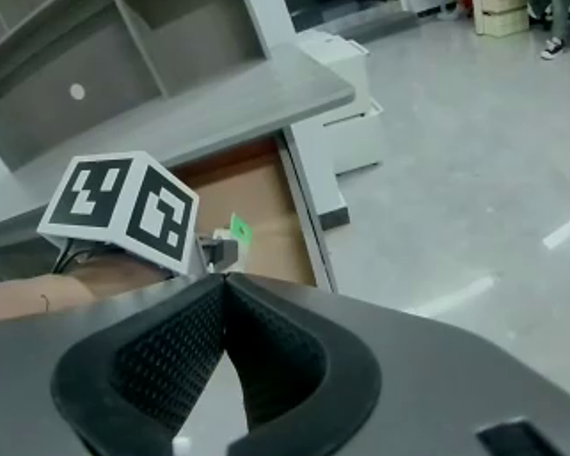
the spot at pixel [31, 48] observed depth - 41 cm
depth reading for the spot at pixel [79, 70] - 50 cm
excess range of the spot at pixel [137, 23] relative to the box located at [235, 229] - 8 cm
